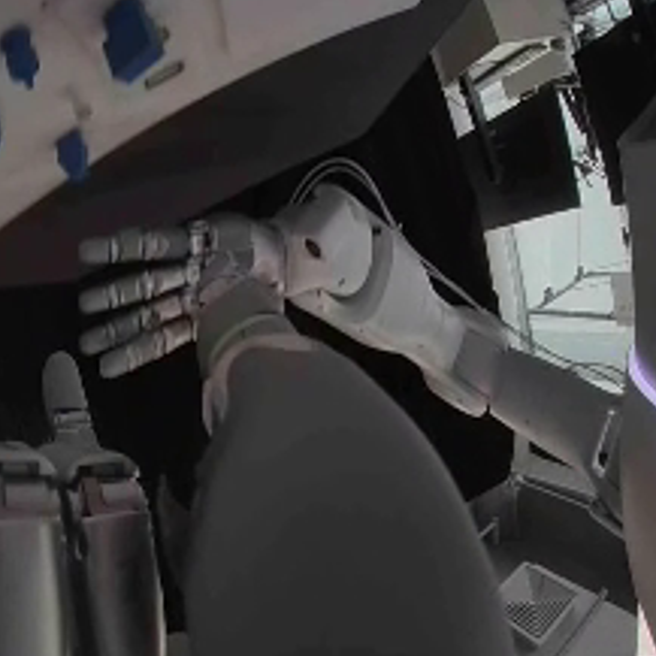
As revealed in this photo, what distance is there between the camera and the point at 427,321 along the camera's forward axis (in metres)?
0.522

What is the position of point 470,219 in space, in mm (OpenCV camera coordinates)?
(545, -325, 1551)

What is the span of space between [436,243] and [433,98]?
0.440m

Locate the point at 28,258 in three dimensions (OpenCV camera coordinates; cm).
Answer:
(-34.6, -8.0, 39.2)

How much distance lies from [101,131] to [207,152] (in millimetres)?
188

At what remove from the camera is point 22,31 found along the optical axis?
0.121 metres

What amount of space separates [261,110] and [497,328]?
1.310 ft

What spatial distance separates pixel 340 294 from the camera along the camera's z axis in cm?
43.2

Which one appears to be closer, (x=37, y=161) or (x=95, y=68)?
(x=95, y=68)

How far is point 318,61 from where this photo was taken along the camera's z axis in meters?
0.342

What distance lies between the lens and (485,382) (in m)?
0.571

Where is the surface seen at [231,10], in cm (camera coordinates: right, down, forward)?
(-3.9, -13.5, 19.2)

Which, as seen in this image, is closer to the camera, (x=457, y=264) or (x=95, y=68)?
(x=95, y=68)

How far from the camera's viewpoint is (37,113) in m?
0.178

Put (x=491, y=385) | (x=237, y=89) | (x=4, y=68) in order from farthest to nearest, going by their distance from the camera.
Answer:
(x=491, y=385) → (x=237, y=89) → (x=4, y=68)

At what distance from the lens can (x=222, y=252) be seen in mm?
374

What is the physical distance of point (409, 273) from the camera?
1.564 feet

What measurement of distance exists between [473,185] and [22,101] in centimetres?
164.1

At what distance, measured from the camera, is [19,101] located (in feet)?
0.515

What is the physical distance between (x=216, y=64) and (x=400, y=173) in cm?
135.1

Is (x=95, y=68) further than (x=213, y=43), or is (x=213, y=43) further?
(x=213, y=43)

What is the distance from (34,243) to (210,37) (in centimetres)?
29.7

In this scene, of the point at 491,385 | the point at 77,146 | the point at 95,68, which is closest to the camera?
the point at 95,68
